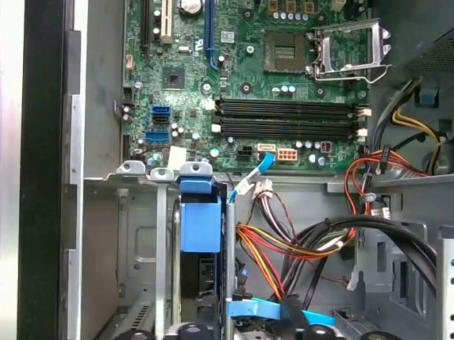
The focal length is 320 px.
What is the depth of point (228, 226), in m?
0.179
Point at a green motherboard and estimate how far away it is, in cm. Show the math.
Pixel: (220, 87)
Endpoints: (124, 86), (367, 86)
Span in the image = 367 − 124 = 243 px
True span ≈ 24.4 cm
Depth = focal length × true span ÷ span in the image = 320 × 24.4 ÷ 243 = 32.1 cm
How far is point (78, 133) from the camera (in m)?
0.155
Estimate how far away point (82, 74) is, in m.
0.156
